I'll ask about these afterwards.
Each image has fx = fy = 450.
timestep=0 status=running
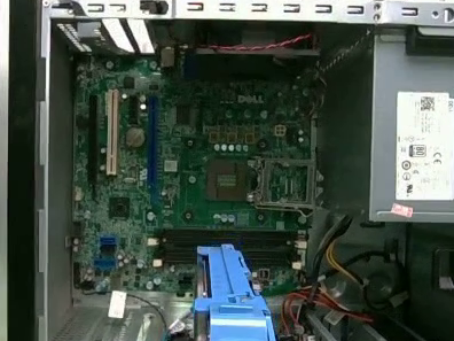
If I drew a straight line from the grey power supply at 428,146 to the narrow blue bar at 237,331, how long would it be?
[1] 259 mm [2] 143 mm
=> [1]
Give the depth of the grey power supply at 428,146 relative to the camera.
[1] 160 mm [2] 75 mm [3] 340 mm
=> [3]
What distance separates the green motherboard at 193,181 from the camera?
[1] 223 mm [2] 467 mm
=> [2]
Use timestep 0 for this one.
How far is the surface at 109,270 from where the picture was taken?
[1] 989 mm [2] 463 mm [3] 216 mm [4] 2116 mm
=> [2]
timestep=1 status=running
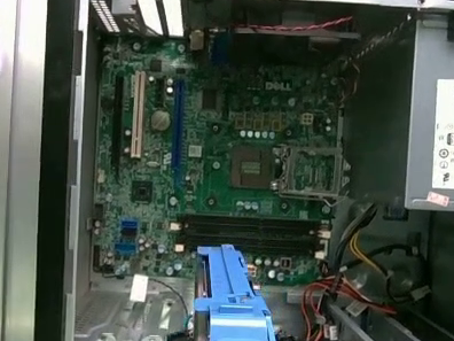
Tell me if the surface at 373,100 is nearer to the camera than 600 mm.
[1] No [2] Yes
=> [2]
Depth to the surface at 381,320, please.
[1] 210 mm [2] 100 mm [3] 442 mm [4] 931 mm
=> [3]
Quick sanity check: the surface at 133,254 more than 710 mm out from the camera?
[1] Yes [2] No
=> [2]
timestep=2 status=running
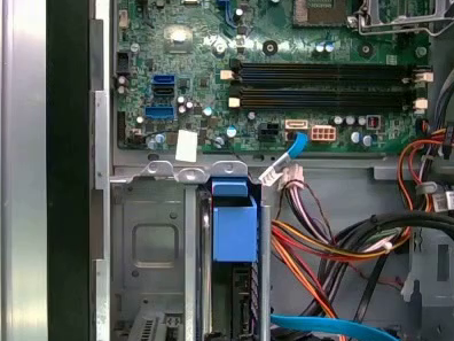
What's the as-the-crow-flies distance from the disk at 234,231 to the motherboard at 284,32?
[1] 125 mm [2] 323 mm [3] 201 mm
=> [3]
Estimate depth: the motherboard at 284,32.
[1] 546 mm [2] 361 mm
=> [2]
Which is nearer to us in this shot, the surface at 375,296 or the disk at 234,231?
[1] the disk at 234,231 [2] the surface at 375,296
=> [1]
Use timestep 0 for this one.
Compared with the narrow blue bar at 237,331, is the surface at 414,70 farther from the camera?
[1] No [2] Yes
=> [2]
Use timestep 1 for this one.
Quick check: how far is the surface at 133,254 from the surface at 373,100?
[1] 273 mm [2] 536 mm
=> [1]
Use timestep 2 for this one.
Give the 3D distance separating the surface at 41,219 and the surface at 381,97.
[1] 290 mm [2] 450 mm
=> [1]
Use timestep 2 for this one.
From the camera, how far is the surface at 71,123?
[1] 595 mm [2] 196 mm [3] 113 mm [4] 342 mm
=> [2]
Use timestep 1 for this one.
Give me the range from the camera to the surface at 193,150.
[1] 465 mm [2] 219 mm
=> [1]
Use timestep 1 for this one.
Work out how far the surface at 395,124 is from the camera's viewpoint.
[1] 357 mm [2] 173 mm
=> [1]
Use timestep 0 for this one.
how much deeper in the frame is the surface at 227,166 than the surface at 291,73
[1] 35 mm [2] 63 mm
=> [2]
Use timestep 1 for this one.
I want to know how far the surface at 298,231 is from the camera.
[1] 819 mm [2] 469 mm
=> [2]
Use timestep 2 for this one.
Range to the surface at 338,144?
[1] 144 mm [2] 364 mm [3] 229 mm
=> [2]
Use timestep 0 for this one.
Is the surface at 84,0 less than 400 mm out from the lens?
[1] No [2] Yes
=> [2]
